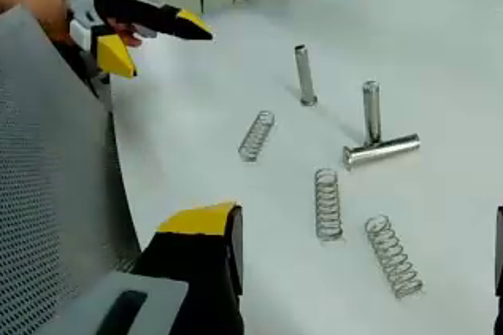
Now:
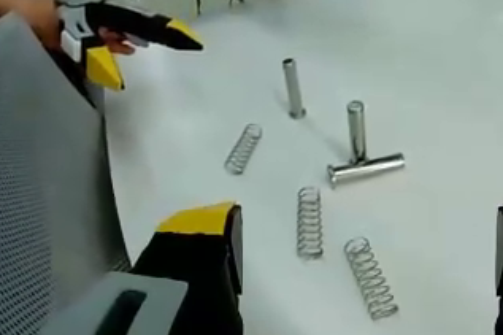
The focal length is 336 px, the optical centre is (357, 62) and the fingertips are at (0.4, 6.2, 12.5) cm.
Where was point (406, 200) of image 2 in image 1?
[422, 179]
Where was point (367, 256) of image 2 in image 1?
[388, 233]
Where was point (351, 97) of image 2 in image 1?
[366, 78]
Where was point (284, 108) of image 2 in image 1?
[296, 96]
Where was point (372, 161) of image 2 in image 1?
[387, 142]
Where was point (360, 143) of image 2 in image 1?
[376, 125]
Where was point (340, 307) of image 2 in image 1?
[358, 288]
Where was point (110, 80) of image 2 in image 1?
[122, 67]
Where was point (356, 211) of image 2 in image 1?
[373, 192]
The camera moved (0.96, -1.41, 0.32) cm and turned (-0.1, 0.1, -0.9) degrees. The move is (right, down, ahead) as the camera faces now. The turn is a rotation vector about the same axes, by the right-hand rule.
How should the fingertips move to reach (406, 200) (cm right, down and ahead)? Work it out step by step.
Match in image 1: (422, 179)
Lens distortion: too large to triangulate
Depth ~ 22.1 cm
Right of the camera ~ 3.5 cm
Down from the camera ~ 9.7 cm
From the fingertips = (right, down, depth) - fingertips = (3.5, 9.7, 22.1) - (0.4, 6.2, 12.5) = (3.1, 3.5, 9.6) cm
Between the fingers? no
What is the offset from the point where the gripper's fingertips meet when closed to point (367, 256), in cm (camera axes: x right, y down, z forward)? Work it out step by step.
Match in image 1: (388, 233)
Lens distortion: too large to triangulate
Depth ~ 18.1 cm
Right of the camera ~ 0.6 cm
Down from the camera ~ 11.9 cm
From the fingertips = (right, down, depth) - fingertips = (0.6, 11.9, 18.1) - (0.4, 6.2, 12.5) = (0.2, 5.7, 5.6) cm
Between the fingers? no
